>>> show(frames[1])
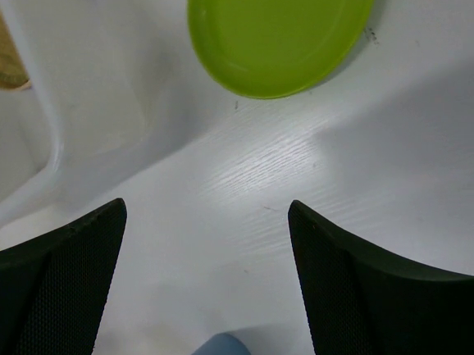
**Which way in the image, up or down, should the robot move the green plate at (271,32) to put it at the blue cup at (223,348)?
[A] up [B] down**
B

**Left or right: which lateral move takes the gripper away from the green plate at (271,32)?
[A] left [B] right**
A

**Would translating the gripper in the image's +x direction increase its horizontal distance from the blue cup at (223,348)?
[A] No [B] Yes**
A

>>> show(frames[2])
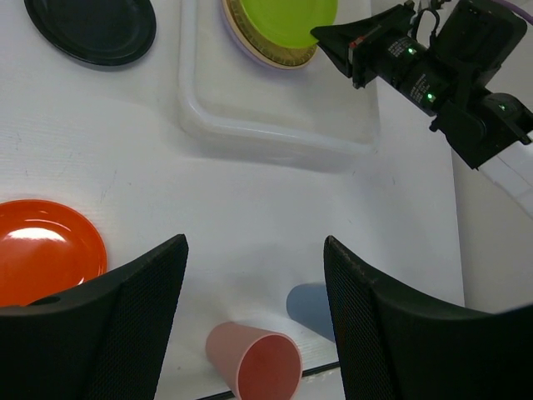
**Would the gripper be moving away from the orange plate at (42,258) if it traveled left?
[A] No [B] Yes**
A

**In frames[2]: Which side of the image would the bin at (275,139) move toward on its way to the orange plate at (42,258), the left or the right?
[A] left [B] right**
A

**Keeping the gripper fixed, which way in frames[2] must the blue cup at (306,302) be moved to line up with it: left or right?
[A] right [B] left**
B

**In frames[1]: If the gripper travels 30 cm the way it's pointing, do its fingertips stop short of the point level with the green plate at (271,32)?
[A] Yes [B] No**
B

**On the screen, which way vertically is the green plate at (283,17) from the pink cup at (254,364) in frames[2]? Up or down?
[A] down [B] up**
B

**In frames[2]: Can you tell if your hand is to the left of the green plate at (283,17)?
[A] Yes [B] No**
A

